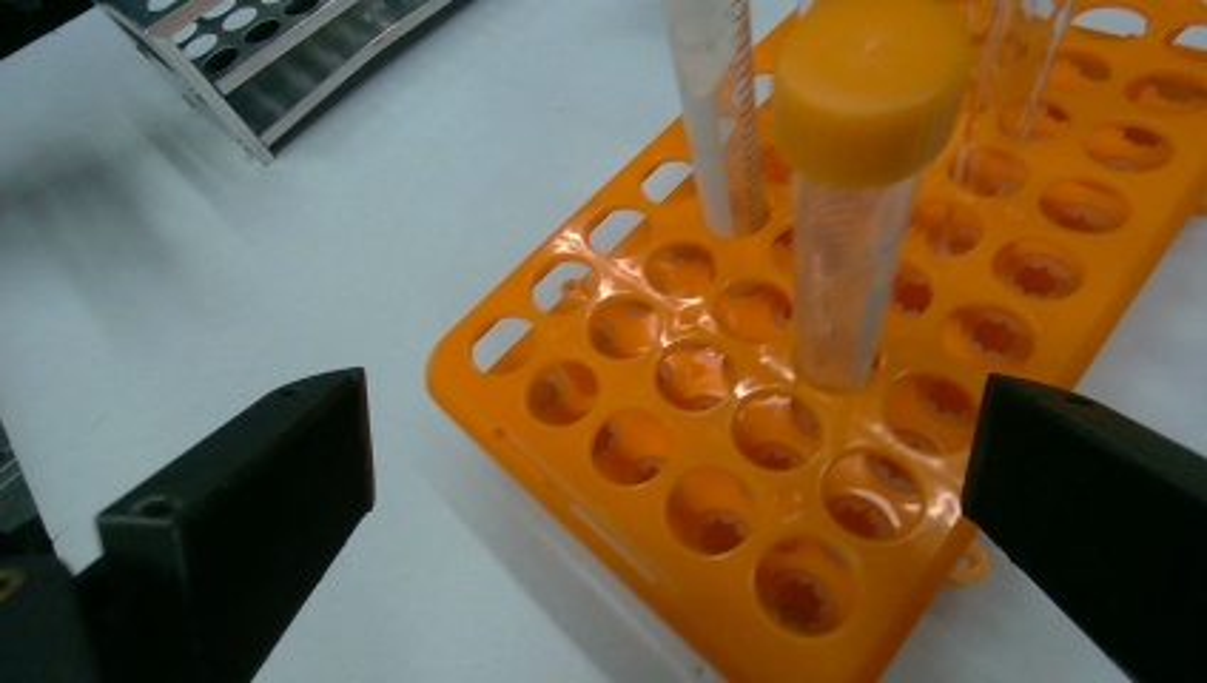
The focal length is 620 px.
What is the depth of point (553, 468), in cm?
13.9
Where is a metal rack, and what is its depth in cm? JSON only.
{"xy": [263, 55], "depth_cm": 28.2}
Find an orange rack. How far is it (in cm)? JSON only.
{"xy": [755, 490], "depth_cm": 12.7}
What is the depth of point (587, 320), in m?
0.16
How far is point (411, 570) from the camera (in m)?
0.18
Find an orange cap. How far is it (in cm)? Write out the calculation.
Pixel: (872, 52)
Opposite edges: (775, 93), (960, 93)
Size in the image = 960 - 775 = 185 px
True size: about 2.0 cm
Distance = focal length * true size / size in the image = 620 * 2.0 / 185 = 6.7 cm
